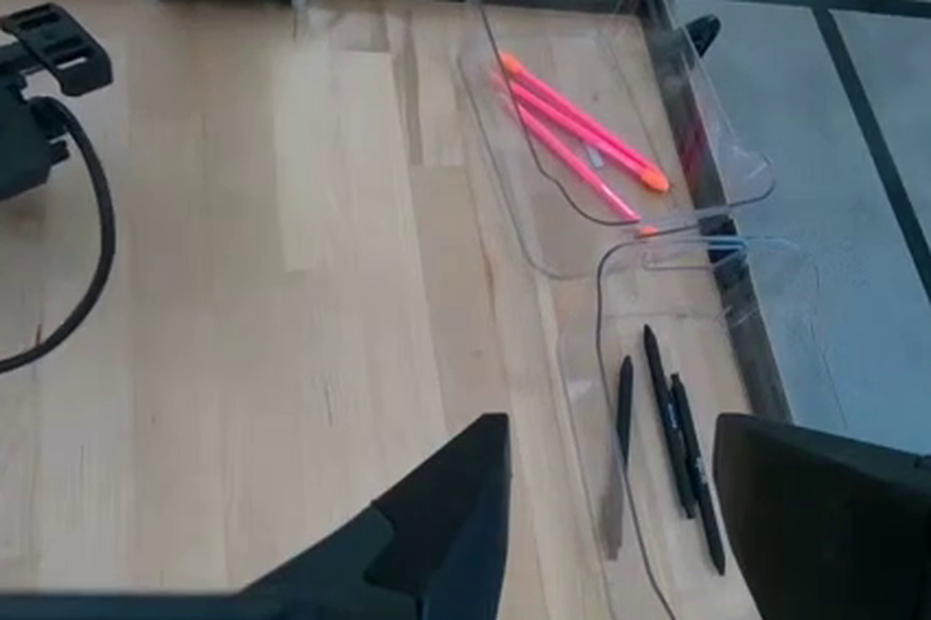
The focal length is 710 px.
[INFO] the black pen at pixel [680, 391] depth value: 54 cm.
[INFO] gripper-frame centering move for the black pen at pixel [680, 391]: Right by 10 cm / down by 18 cm.
